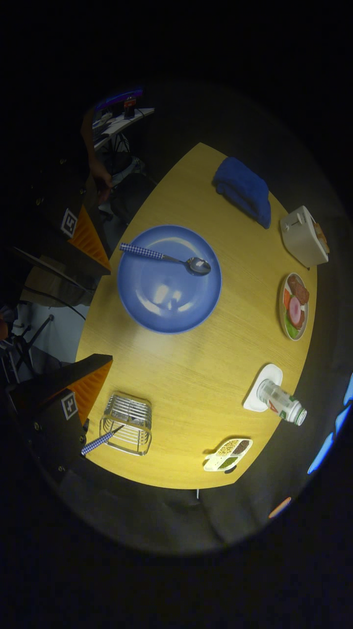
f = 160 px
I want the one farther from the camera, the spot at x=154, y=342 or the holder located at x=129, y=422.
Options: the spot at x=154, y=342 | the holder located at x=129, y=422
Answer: the spot at x=154, y=342
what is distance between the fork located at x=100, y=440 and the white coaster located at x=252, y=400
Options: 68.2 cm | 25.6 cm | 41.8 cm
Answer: 41.8 cm
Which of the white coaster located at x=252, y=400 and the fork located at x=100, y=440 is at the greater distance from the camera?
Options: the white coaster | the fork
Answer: the white coaster
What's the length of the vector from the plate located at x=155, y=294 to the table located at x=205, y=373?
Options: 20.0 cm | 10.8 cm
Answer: 20.0 cm
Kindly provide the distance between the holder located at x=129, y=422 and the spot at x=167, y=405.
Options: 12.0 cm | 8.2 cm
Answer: 12.0 cm
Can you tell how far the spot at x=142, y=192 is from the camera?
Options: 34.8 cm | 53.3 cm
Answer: 53.3 cm
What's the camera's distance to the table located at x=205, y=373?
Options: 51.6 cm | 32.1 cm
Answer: 32.1 cm
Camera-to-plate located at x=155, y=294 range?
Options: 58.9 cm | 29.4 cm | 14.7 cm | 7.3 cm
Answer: 29.4 cm
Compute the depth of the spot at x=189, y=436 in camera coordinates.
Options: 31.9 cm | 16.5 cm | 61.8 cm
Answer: 31.9 cm
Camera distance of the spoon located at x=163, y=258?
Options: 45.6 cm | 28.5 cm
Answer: 28.5 cm
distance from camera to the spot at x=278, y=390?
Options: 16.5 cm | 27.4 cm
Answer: 27.4 cm
